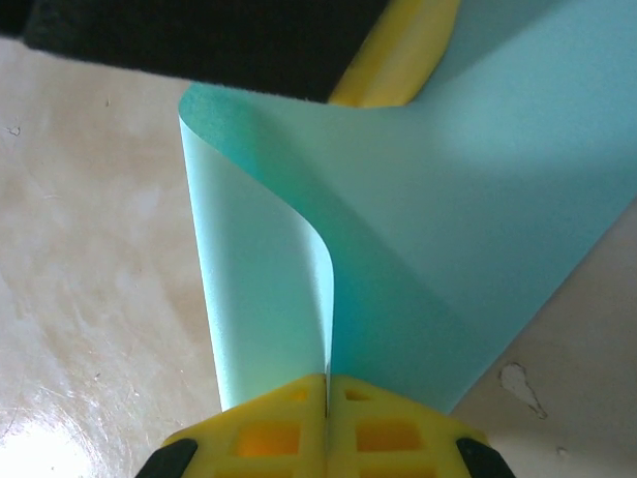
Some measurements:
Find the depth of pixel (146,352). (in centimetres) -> 12.4
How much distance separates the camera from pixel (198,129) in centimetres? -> 11.2
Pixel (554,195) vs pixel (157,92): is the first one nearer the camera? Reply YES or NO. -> YES
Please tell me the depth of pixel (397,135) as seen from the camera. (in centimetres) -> 9.1
